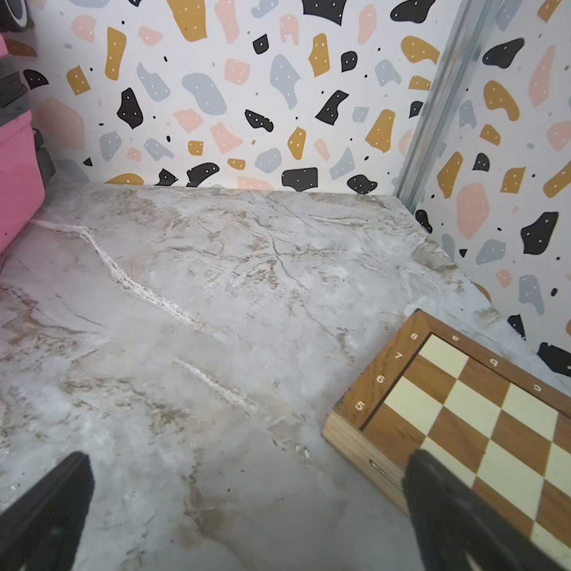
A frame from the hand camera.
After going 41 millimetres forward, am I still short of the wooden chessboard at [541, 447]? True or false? True
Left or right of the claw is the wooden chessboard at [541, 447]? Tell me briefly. Right, that's it.
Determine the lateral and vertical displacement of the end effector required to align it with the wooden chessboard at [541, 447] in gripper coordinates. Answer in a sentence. It's 158 millimetres right and 65 millimetres down in the gripper's frame.
